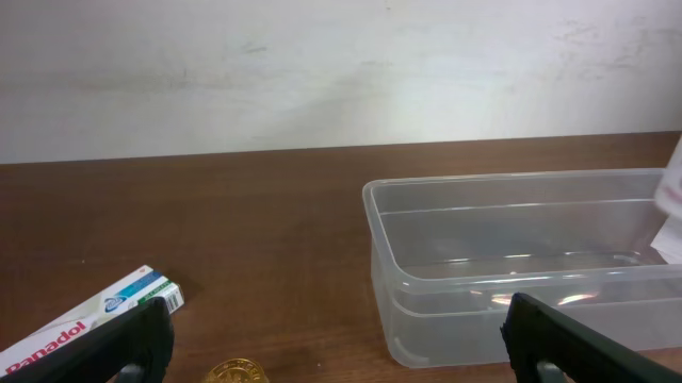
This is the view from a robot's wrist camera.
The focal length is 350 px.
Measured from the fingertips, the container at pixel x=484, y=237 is 29.0 cm away.
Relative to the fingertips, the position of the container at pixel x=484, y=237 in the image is higher.
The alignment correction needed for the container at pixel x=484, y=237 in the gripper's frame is 14.3 cm right and 12.2 cm down.
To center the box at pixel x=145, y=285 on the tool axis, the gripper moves 17.2 cm left and 13.4 cm down.
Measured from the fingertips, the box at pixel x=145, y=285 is 27.3 cm away.
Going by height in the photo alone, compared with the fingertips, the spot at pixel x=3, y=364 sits lower.
